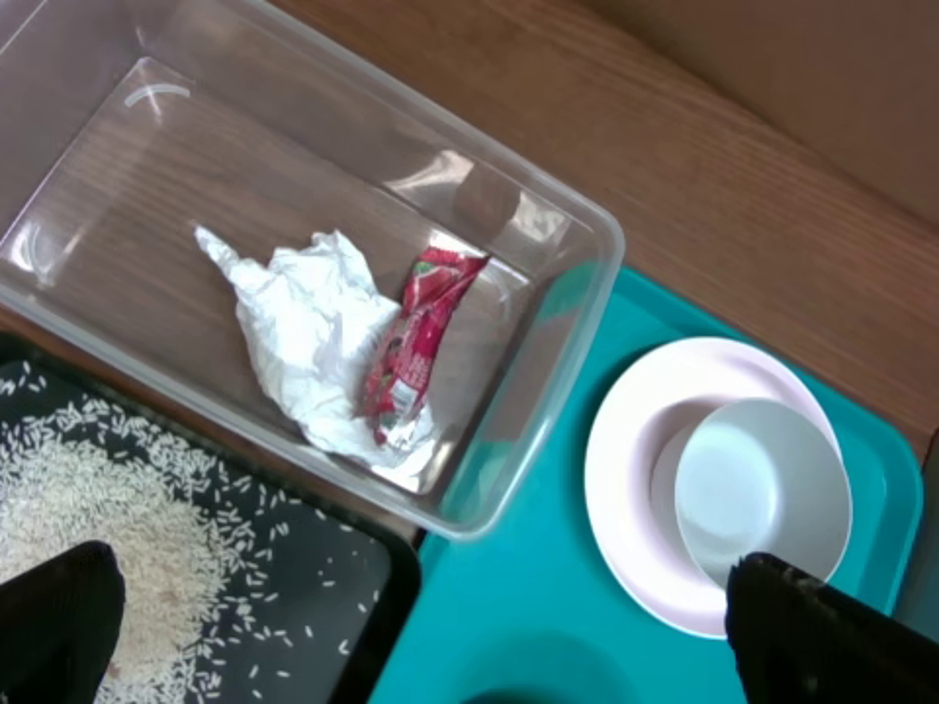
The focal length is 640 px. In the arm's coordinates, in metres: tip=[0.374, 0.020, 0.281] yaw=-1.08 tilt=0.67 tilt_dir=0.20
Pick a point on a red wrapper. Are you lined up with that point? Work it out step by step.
Red wrapper: pixel (447, 270)
Where the gripper would land if lowered vertically: (315, 499)
Offset right in the picture ≈ 0.075 m
Offset up in the picture ≈ 0.140 m
Picture right, in the arm's axes = (cos(yaw), sin(yaw)) = (cos(-1.08), sin(-1.08)) = (0.471, -0.882)
Picture up, in the arm's axes = (-sin(yaw), cos(yaw)) = (0.882, 0.471)
Move = offset right · picture right + offset up · picture up = 0.075 · (0.471, -0.882) + 0.140 · (0.882, 0.471) = (0.159, 0.000) m
Target = tip + move = (0.374, 0.020) + (0.159, 0.000) = (0.533, 0.020) m
Distance to move = √(0.159² + 0.000²) = 0.159 m
Lined up (within 0.02 m)? 0.159 ≥ 0.02, so no
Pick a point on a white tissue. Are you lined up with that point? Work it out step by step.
White tissue: pixel (315, 313)
Where the gripper would land if lowered vertically: (315, 499)
Offset right in the picture ≈ -0.006 m
Offset up in the picture ≈ 0.101 m
Picture right, in the arm's axes = (cos(yaw), sin(yaw)) = (cos(-1.08), sin(-1.08)) = (0.471, -0.882)
Picture up, in the arm's axes = (-sin(yaw), cos(yaw)) = (0.882, 0.471)
Move = offset right · picture right + offset up · picture up = -0.006 · (0.471, -0.882) + 0.101 · (0.882, 0.471) = (0.086, 0.053) m
Target = tip + move = (0.374, 0.020) + (0.086, 0.053) = (0.460, 0.073) m
Distance to move = √(0.086² + 0.053²) = 0.101 m
Lined up (within 0.02 m)? 0.101 ≥ 0.02, so no
